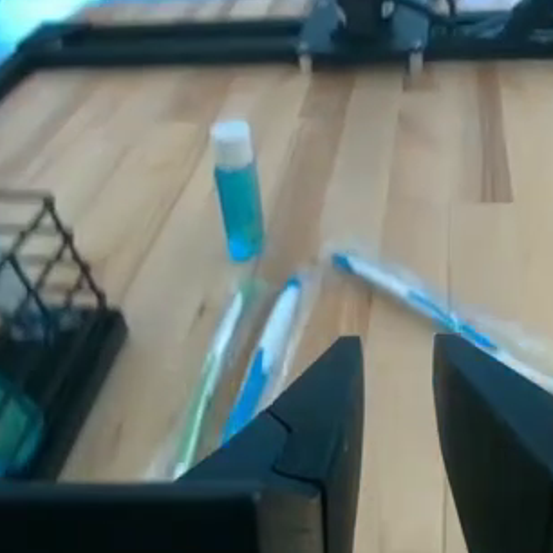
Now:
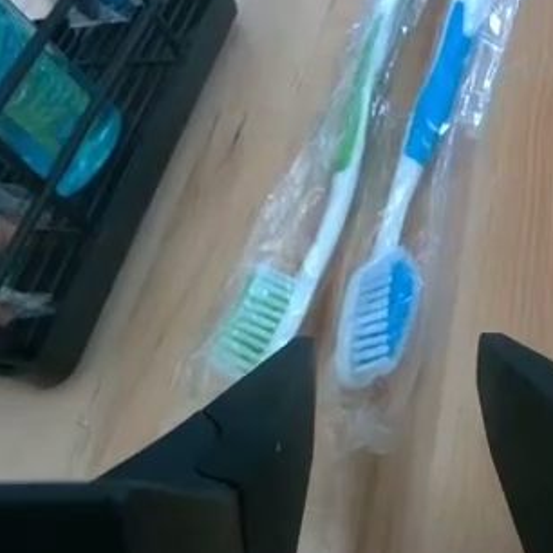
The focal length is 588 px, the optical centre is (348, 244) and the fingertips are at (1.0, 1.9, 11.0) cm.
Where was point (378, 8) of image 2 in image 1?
[215, 346]
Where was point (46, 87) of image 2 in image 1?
[7, 424]
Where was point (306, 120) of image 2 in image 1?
[163, 419]
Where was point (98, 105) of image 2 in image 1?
[33, 422]
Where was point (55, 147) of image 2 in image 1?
[5, 454]
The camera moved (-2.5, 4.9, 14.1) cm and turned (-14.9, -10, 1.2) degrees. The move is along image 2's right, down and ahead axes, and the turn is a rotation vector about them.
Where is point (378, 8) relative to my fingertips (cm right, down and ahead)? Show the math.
Same point in image 1: (215, 346)
Lens distortion: small
Corrected for the turn = (215, 346) rotated by (14.9, 10, -1.2) degrees = (322, 193)
Disparity in y = 193 - 8 = 185 px
Pixels from centre = 193 - 244 = -51 px
Depth = (focal length · move down - pixels from centre · move ahead) / disparity = (588 · 4.9 - (-51) · 14.1) / 185 = (2881.2 - (-719.1)) / 185 = 3600.3 / 185 = 19.5 cm
Right of the camera = (x - centre x) · depth / focal length = (378 - 348) · 19.5 / 588 = 1.0 cm
Down from the camera = (y - centre y) · depth / focal length = (8 - 244) · 19.5 / 588 = -7.8 cm
From the fingertips = (right, down, depth) - fingertips = (1.0, -7.8, 19.5) - (1.0, 1.9, 11.0) = (0.0, -9.7, 8.5) cm
Would the fingertips close on that exact spot? no
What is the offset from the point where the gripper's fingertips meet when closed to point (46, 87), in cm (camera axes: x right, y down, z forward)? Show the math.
Same point in image 1: (7, 424)
Lens distortion: small
Corrected for the turn = (7, 424) rotated by (14.9, 10, -1.2) degrees = (146, 263)
Disparity in y = 263 - 87 = 176 px
Pixels from centre = 263 - 244 = 19 px
Depth = (focal length · move down - pixels from centre · move ahead) / disparity = (588 · 4.9 - 19 · 14.1) / 176 = (2881.2 - 267.9) / 176 = 2613.3 / 176 = 14.8 cm
Right of the camera = (x - centre x) · depth / focal length = (46 - 348) · 14.8 / 588 = -7.6 cm
Down from the camera = (y - centre y) · depth / focal length = (87 - 244) · 14.8 / 588 = -4.0 cm
From the fingertips = (right, down, depth) - fingertips = (-7.6, -4.0, 14.8) - (1.0, 1.9, 11.0) = (-8.6, -5.9, 3.8) cm
Would the fingertips close on that exact spot? no
